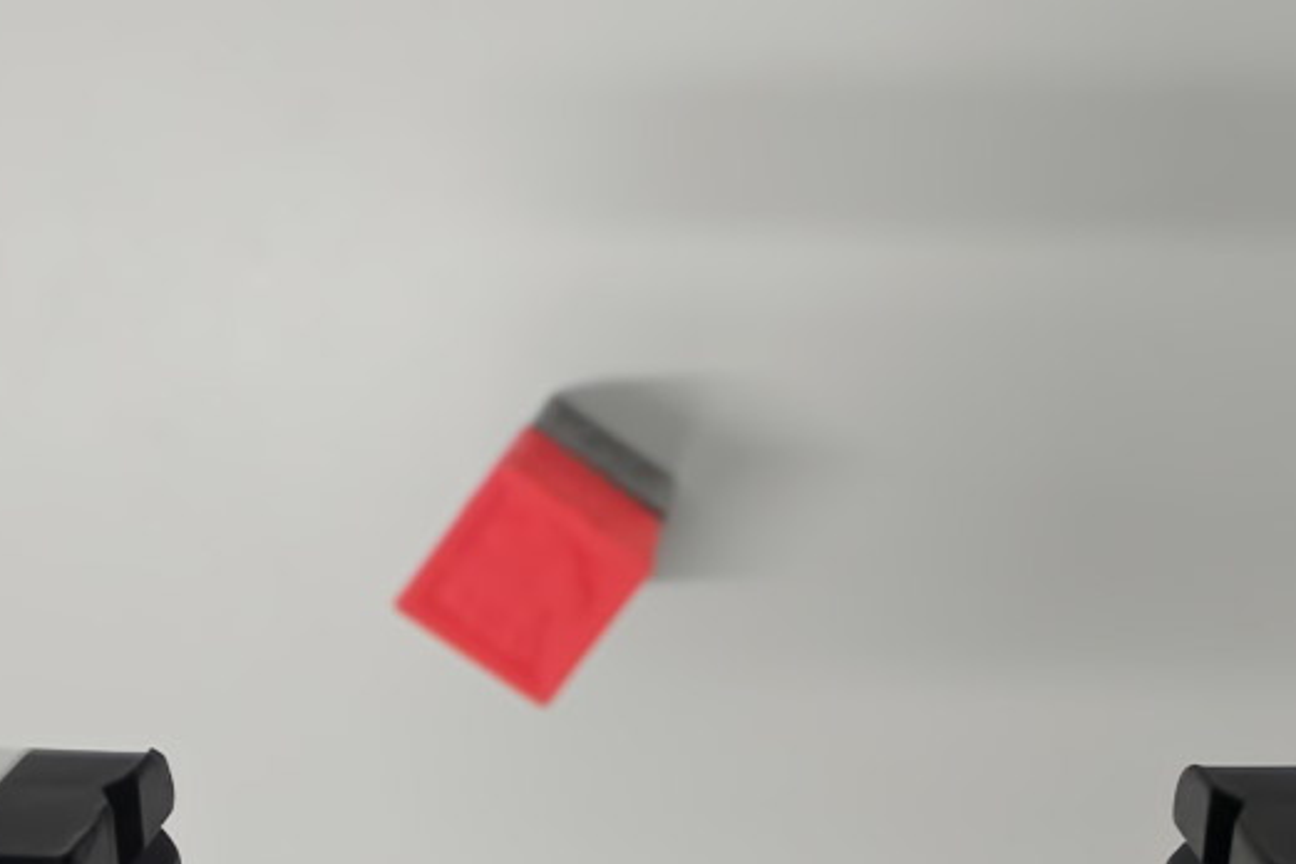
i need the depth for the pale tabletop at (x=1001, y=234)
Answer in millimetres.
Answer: About 442 mm.
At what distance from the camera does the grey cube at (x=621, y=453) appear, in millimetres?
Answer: About 448 mm.
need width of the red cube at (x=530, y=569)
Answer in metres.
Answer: About 0.052 m.
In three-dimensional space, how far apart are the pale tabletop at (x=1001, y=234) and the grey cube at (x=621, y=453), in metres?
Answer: About 0.154 m.
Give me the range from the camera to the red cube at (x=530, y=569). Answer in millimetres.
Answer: About 360 mm.
